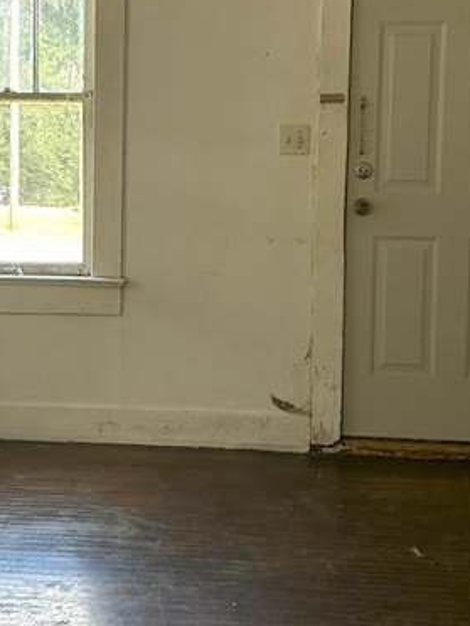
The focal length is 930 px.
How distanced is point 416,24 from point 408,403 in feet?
4.68

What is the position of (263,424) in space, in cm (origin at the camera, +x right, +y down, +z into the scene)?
(10, 43, 369)

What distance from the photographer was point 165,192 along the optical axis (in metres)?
3.53

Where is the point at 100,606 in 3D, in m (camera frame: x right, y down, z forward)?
(-0.36, 0.76, 2.50)

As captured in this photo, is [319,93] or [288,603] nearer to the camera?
[288,603]

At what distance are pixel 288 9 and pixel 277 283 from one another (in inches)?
40.8

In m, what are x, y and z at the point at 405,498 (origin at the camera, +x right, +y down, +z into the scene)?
(0.57, 0.62, 3.31)

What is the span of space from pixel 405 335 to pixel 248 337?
59 cm

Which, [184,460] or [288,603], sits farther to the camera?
[184,460]

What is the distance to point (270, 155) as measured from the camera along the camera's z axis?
351 centimetres

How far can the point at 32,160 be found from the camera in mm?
3542

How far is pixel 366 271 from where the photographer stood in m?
3.59

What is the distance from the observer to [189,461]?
3540 mm

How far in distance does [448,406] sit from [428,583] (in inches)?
41.6

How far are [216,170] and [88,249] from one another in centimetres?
59

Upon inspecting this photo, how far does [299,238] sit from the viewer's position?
3570 millimetres

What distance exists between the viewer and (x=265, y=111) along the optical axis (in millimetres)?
3477

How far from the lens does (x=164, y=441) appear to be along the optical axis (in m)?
3.69

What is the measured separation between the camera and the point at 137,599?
2546 millimetres

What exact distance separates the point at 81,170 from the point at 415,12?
1.38 metres
